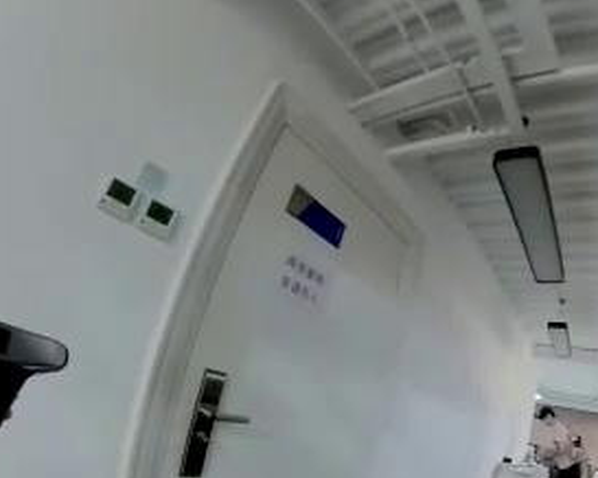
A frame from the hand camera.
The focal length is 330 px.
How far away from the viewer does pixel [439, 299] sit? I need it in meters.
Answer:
It's about 1.865 m away.
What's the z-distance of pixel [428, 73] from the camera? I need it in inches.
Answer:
About 46.0 in from the camera.
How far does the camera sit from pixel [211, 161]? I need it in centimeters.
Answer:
104.2 cm from the camera.
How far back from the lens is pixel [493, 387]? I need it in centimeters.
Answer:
Looks like 252.1 cm.
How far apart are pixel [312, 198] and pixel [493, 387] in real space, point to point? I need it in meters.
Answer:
2.645 m or so.
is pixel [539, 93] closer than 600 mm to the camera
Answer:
no
